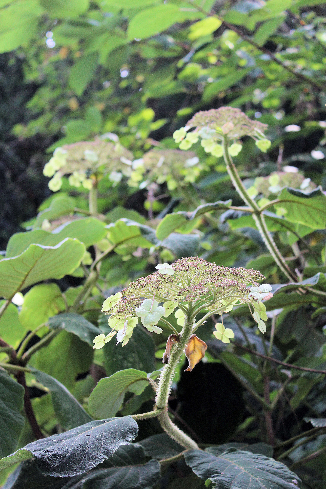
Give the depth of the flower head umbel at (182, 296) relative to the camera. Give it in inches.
20.3 inches.
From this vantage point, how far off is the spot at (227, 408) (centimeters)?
Roughly 86.8 centimeters from the viewpoint.
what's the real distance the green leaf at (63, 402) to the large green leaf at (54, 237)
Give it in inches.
Straight line: 8.8 inches.
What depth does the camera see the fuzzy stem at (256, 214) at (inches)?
About 28.6 inches from the camera.
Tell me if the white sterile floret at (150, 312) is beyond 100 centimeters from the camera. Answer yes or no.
No
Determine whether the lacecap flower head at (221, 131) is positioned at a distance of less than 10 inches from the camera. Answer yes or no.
No
